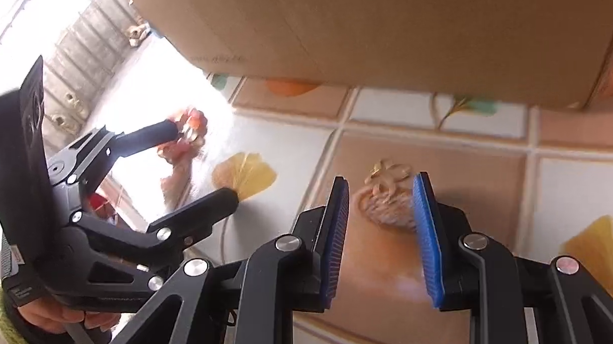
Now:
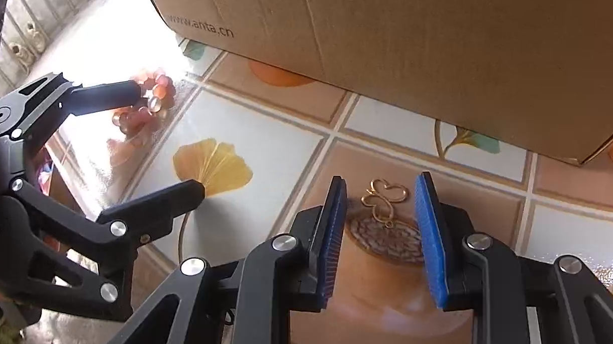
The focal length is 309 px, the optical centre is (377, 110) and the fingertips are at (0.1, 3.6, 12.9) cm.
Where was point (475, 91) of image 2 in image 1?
[451, 58]
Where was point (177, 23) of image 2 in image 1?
[199, 62]
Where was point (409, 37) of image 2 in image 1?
[375, 24]
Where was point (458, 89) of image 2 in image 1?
[437, 59]
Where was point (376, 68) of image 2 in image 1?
[362, 61]
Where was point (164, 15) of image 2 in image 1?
[188, 57]
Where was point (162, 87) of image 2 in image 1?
[194, 119]
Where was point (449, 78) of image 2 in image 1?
[425, 52]
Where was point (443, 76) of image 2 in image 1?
[419, 51]
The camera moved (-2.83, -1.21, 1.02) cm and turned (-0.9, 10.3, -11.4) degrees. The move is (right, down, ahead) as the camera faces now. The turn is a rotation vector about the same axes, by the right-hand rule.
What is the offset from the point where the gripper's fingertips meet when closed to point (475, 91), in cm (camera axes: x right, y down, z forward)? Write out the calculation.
Same point in image 1: (451, 58)
Lens distortion: small
With the camera's turn undone = (451, 58) rotated by (0.9, -10.3, 11.4) degrees = (404, 64)
Disparity in x = 404 − 475 = -71 px
Pixels from centre = 404 − 377 = 27 px
Depth = (focal length × move right − pixels from centre × move ahead) / disparity = (309 × (-2.83) − 27 × 1.02) / (-71) = (-874.47 − 27.54) / (-71) = -902.01 / (-71) = 12.7 cm
Right of the camera = (x − centre x) × depth / focal length = (475 − 377) × 12.7 / 309 = 4.0 cm
Down from the camera = (y − centre y) × depth / focal length = (91 − 110) × 12.7 / 309 = -0.8 cm
From the fingertips = (right, down, depth) − fingertips = (4.0, -0.8, 12.7) − (0.1, 3.6, 12.9) = (3.9, -4.4, -0.2) cm
Would the fingertips close on that exact spot? no
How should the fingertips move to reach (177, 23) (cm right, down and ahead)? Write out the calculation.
Same point in image 1: (199, 62)
Lens distortion: too large to triangulate
Depth by eye ≈ 18.6 cm
Right of the camera ≈ -14.8 cm
Down from the camera ≈ -6.4 cm
From the fingertips = (right, down, depth) − fingertips = (-14.8, -6.4, 18.6) − (0.1, 3.6, 12.9) = (-14.9, -10.0, 5.7) cm
Would the fingertips close on that exact spot? no
